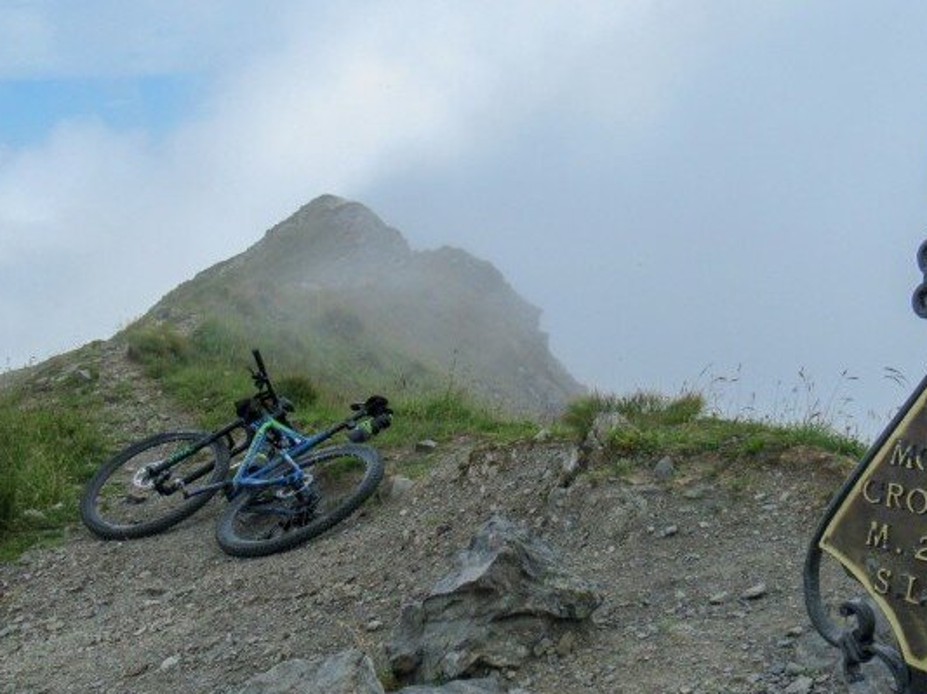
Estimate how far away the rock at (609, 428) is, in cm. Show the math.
Edges: (590, 440), (624, 414)
Actual span ≈ 28.3 cm
Span in pixels = √((624 - 590)² + (440 - 414)²) = 43 px
Focal length ≈ 1170 px
Distance from the camera = focal length × actual span / span in pixels = 1170 × 28.3 / 43 = 770.0 cm
